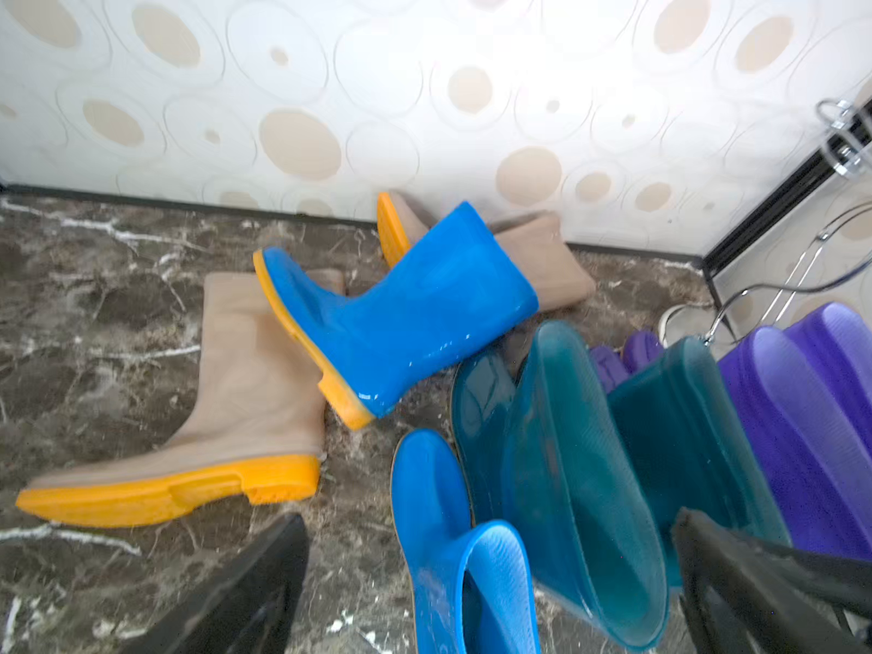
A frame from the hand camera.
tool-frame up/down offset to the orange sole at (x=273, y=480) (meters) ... down: 0.20
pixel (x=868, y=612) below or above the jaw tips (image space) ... below
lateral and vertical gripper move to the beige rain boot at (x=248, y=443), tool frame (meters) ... left: 0.24, down: 0.18
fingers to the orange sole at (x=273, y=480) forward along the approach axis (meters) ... 0.19
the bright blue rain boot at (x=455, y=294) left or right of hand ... left
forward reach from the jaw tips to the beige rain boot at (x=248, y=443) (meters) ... 0.22
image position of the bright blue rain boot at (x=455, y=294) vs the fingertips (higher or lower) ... higher
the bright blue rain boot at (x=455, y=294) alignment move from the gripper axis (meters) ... left: 0.04, down: 0.09
